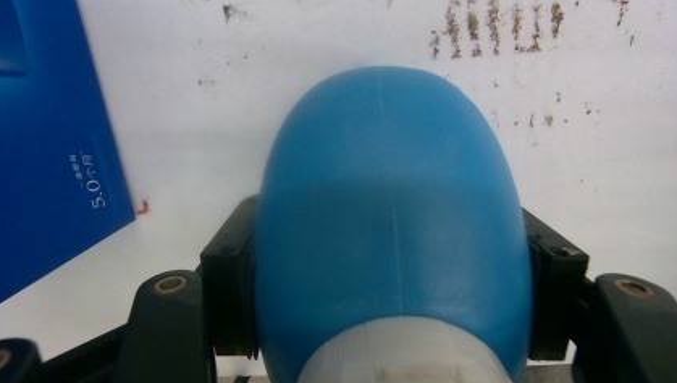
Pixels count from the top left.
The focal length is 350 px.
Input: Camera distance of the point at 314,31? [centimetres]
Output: 20 centimetres
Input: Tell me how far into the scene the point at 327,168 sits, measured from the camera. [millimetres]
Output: 75 millimetres
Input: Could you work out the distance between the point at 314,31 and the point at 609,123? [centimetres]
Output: 18 centimetres
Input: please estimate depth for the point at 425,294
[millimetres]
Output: 64 millimetres
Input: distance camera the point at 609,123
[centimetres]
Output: 21 centimetres
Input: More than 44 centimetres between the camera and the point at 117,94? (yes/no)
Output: no
